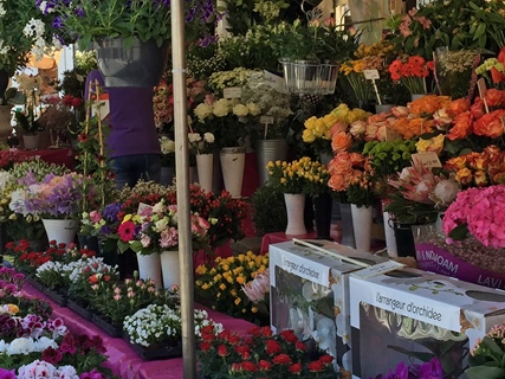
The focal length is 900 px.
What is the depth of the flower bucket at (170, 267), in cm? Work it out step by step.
Edges: (169, 250), (171, 289)
Actual size ~ 17.5 cm
Apparent size = sqrt((171 - 169)**2 + (289 - 250)**2) = 39 px
Distance from the camera = focal length * actual size / apparent size = 900 * 17.5 / 39 = 403.8 cm
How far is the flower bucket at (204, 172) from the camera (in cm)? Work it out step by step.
Edges: (204, 153), (204, 190)
Actual size ~ 21.5 cm
Apparent size = 190 - 153 = 37 px
Distance from the camera = focal length * actual size / apparent size = 900 * 21.5 / 37 = 523.0 cm
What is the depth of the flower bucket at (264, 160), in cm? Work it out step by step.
Edges: (262, 139), (262, 183)
Actual size ~ 24.3 cm
Apparent size = 183 - 139 = 44 px
Distance from the camera = focal length * actual size / apparent size = 900 * 24.3 / 44 = 497.0 cm
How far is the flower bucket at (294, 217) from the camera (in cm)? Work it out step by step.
Edges: (295, 193), (296, 236)
Actual size ~ 19.9 cm
Apparent size = sqrt((296 - 295)**2 + (236 - 193)**2) = 43 px
Distance from the camera = focal length * actual size / apparent size = 900 * 19.9 / 43 = 416.5 cm
